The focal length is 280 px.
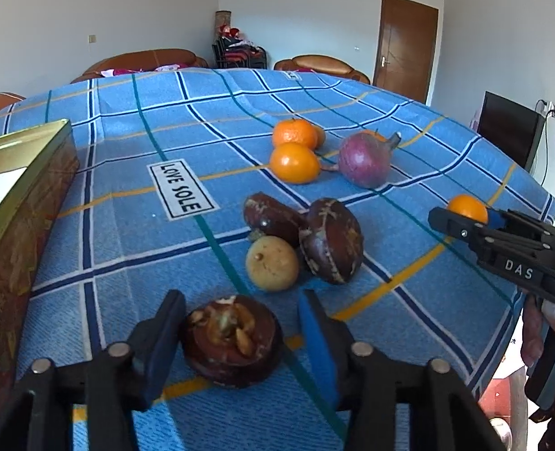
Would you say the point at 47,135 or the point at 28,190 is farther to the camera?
the point at 47,135

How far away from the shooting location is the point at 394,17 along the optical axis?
294.3 cm

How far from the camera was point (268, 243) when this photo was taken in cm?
13.3

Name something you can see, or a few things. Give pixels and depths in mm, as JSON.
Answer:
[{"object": "dark brown mangosteen", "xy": [232, 340], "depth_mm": 90}, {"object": "small tan fruit", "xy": [272, 263], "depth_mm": 128}, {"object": "purple fruit", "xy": [364, 160], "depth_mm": 220}]

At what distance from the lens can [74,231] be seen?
0.15 m

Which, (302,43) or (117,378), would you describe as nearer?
(117,378)

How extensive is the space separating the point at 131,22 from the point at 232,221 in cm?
341.3

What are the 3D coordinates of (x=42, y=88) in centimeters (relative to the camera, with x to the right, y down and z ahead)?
(-205.2, -126.2, 155.0)

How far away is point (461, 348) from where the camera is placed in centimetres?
11.5

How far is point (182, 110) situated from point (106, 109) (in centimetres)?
12.3

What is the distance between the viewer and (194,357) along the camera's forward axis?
0.293 ft

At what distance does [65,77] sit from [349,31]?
3.75 metres

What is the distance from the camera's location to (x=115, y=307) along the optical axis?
0.371 ft

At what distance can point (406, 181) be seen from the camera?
0.897 ft

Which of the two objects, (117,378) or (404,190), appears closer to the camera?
(117,378)

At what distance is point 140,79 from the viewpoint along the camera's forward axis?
0.37 meters

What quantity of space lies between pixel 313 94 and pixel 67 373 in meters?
0.55

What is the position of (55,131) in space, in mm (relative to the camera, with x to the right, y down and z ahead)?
(-226, -101, 204)
